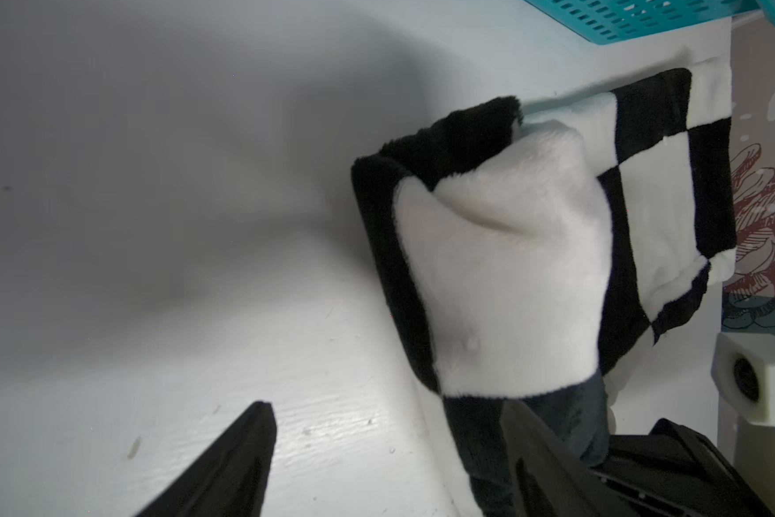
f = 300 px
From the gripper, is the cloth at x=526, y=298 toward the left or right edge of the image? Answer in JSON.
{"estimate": "right"}
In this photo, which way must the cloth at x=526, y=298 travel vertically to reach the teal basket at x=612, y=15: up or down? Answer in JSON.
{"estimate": "up"}
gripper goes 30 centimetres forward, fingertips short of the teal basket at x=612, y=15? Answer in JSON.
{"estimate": false}
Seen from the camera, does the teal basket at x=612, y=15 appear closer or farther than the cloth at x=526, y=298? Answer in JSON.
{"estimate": "farther"}
